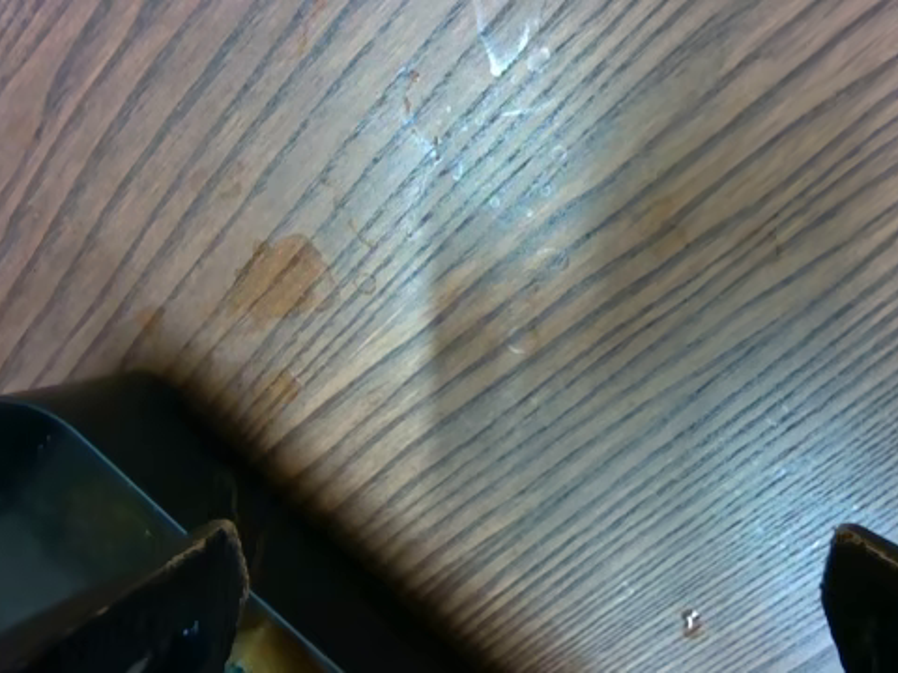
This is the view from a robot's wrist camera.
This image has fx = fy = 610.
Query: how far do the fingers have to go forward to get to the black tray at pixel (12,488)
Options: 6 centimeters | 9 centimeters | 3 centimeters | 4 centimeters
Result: 9 centimeters
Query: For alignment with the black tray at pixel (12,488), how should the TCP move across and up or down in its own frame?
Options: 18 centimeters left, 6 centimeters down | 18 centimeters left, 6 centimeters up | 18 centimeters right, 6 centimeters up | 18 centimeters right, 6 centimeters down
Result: 18 centimeters left, 6 centimeters down
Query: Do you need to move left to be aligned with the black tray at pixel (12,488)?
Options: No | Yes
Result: Yes
